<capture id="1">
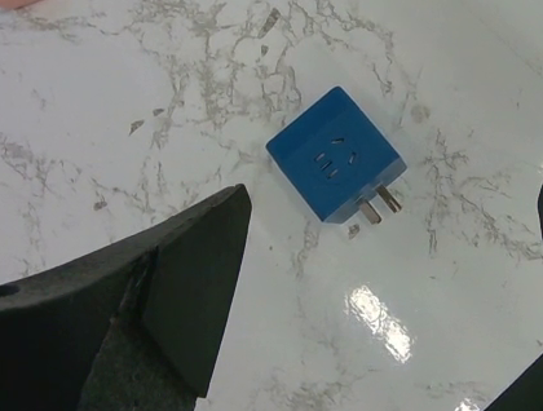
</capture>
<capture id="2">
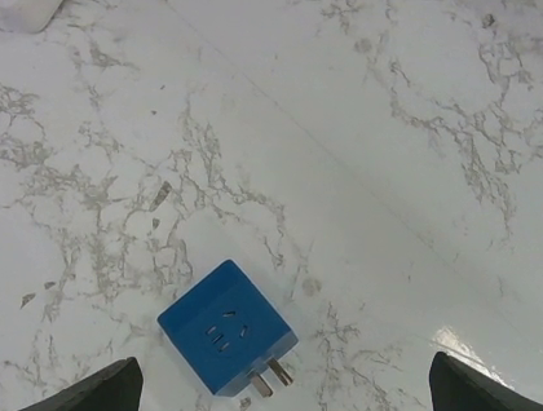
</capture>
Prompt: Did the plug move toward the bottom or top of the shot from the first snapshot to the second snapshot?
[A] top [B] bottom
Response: [B]

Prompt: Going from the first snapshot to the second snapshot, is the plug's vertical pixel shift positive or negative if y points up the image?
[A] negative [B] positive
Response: [A]

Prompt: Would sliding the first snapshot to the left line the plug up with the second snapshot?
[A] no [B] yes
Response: [B]

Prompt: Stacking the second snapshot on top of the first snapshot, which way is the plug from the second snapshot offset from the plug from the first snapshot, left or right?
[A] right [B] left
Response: [B]

